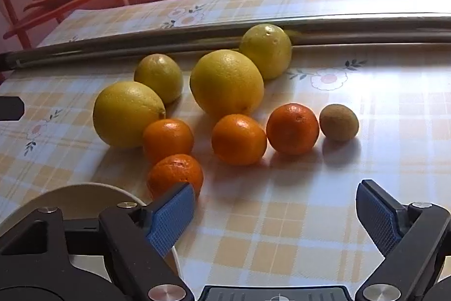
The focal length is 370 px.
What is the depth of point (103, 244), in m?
0.082
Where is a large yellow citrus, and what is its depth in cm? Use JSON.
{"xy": [225, 82], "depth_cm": 26.4}
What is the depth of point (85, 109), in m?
0.357
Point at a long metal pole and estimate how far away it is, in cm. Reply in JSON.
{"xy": [360, 27], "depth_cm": 32.0}
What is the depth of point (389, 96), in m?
0.277
